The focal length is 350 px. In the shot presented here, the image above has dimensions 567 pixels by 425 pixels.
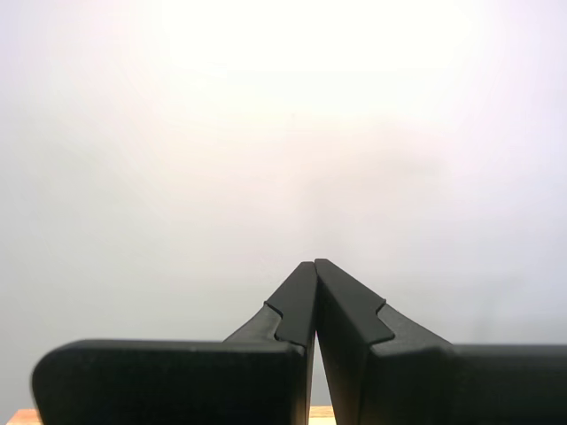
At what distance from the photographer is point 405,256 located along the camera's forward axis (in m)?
0.955

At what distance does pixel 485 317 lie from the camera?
1.017 metres

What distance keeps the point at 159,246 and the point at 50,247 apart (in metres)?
0.280

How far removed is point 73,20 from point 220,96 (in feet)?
1.223

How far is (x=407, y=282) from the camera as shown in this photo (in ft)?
3.202

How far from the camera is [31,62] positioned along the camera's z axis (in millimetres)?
808

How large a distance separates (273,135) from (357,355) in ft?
2.714

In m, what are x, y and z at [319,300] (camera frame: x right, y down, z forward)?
(0.010, 0.022, 0.088)

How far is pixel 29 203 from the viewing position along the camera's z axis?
2.866 feet

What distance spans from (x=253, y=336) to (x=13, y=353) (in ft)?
3.993

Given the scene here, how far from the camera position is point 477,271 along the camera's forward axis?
3.207 ft

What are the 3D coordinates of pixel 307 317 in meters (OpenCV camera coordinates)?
(0.005, 0.021, 0.068)

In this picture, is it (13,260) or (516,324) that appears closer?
(13,260)

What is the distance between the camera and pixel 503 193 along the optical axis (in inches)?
36.21

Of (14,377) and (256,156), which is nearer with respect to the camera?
(256,156)

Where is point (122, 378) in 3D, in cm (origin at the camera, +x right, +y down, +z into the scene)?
(-1.6, 1.7, 3.5)

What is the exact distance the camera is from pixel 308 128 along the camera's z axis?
862 mm

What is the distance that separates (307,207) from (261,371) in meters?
0.875

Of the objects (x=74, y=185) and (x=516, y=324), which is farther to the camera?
(x=516, y=324)

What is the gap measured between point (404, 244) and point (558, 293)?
1.638 feet

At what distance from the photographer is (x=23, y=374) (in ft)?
3.184
